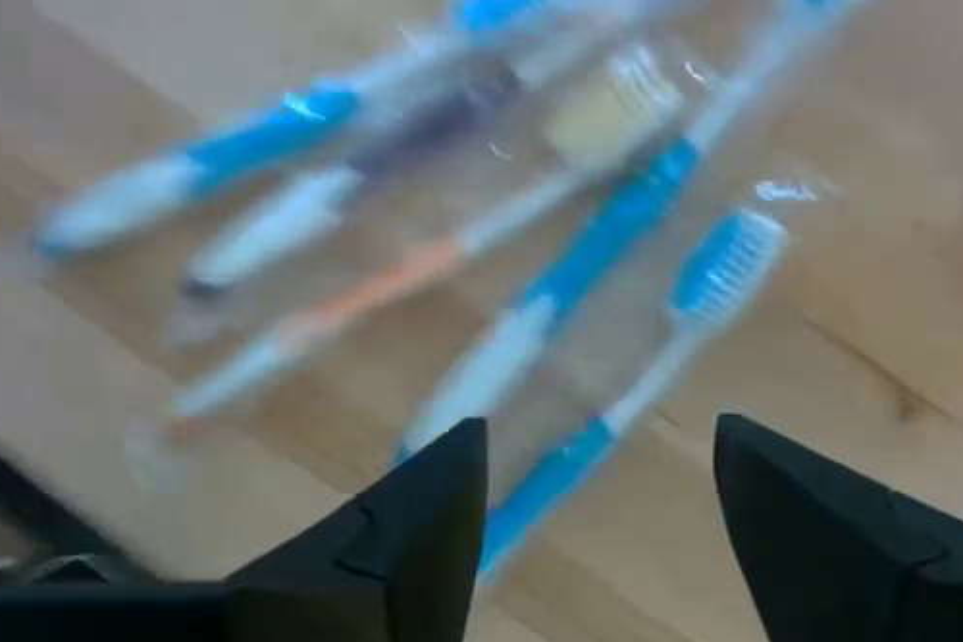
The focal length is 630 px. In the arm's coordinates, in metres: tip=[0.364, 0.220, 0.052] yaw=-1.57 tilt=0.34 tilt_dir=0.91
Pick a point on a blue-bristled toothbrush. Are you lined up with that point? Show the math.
Blue-bristled toothbrush: pixel (153, 189)
Where the gripper would land: (658, 372)
Gap right in the picture ~ -0.153 m
Gap up in the picture ~ 0.052 m
Picture right, in the arm's axes = (cos(yaw), sin(yaw)) = (cos(-1.57), sin(-1.57)) = (0.001, -1.000)
Picture up, in the arm's axes = (-sin(yaw), cos(yaw)) = (1.000, 0.001)
Move = gap right * picture right + gap up * picture up = -0.153 * (0.001, -1.000) + 0.052 * (1.000, 0.001) = (0.052, 0.153) m
Goal = tip + move = (0.364, 0.220) + (0.052, 0.153) = (0.416, 0.373) m
Length of the move = sqrt(0.052**2 + 0.153**2) = 0.162 m
Lined up (within 0.02 m)? 0.162 >= 0.02, so no
